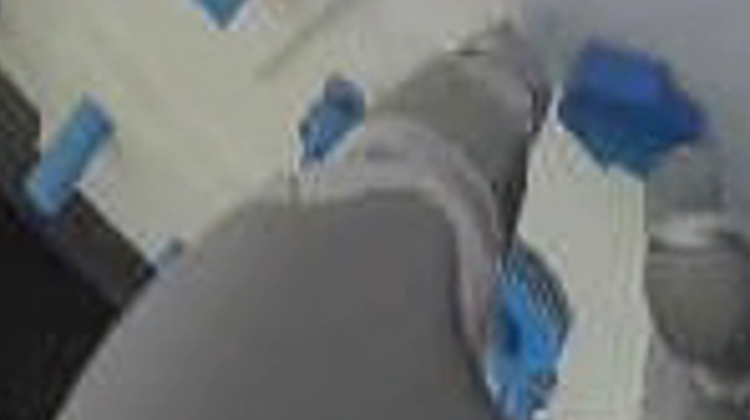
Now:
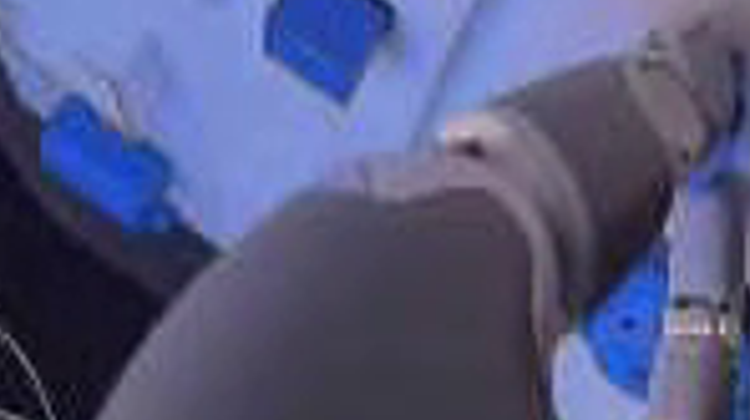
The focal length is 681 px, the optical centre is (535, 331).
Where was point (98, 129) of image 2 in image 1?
out of view
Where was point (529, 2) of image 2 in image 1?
out of view
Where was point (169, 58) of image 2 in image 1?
out of view
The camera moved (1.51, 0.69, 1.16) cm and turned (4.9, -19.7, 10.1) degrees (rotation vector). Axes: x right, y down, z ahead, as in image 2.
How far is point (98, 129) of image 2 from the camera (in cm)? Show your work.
In image 1: out of view, so can't triangulate
Depth by eye: about 26.3 cm
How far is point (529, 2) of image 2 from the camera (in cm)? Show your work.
In image 1: out of view, so can't triangulate
Depth by eye: about 13.1 cm
